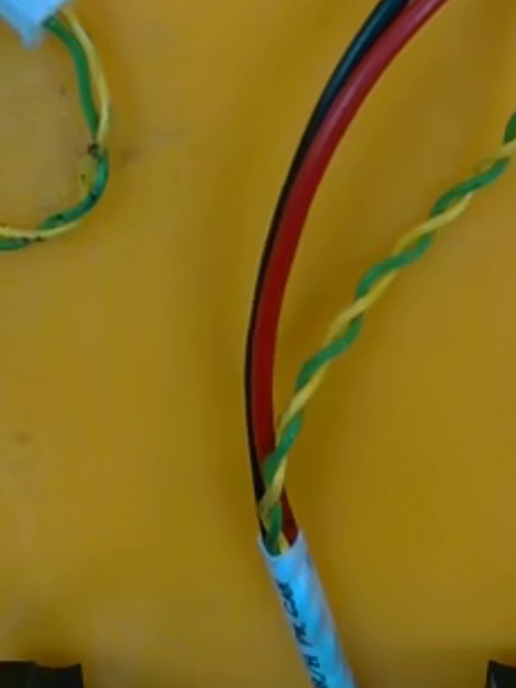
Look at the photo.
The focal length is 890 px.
Quick sanity check: the spot at pixel (190, 486) more than 23 centimeters out from the camera? Answer yes or no. Answer: no
How far away from the viewer does the spot at pixel (456, 537) sit? Answer: 9.8 centimeters
I'm checking: the spot at pixel (368, 62) further than 10 centimeters from the camera? Answer yes or no. Answer: no
which is deeper the spot at pixel (70, 686) or the spot at pixel (57, 21) Answer: the spot at pixel (70, 686)
Need depth of the spot at pixel (194, 222) from the camera. Answer: 8.4 centimeters
Depth estimate for the spot at pixel (384, 143), please. Answer: 8.1 centimeters
